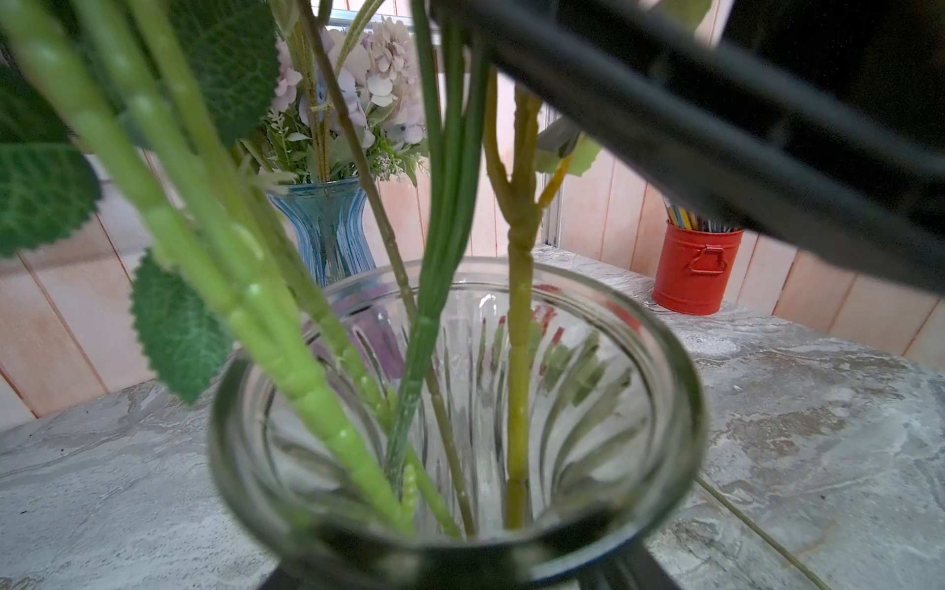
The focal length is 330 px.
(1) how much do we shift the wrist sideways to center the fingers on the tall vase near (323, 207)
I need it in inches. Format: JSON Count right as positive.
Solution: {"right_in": -5}
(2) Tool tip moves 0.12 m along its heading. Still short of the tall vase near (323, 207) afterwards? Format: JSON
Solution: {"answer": true}
